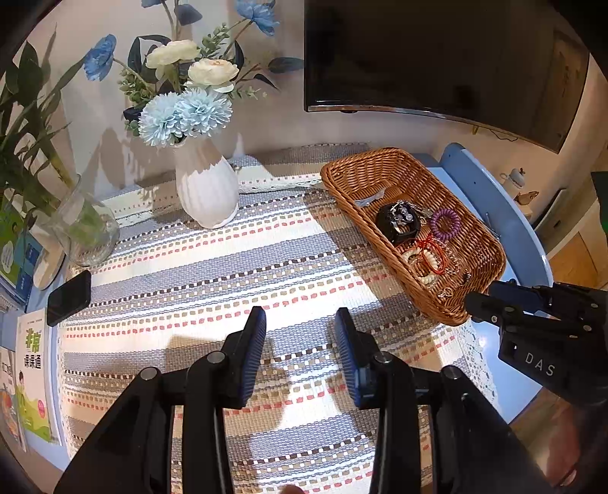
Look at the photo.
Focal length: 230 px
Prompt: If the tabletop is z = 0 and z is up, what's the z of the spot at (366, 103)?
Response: 17.0cm

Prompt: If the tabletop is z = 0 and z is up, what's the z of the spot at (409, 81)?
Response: 21.0cm

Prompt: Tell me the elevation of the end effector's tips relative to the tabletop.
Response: 15.3cm

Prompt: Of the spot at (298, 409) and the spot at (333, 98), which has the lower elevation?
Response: the spot at (298, 409)

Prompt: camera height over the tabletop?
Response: 28.2cm

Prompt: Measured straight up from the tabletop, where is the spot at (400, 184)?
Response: 1.6cm

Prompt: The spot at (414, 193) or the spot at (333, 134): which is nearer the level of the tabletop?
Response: the spot at (414, 193)

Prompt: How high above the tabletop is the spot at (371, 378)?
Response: 19.8cm

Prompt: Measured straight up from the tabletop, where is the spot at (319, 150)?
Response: 3.3cm

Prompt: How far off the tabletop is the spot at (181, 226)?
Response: 0.0cm

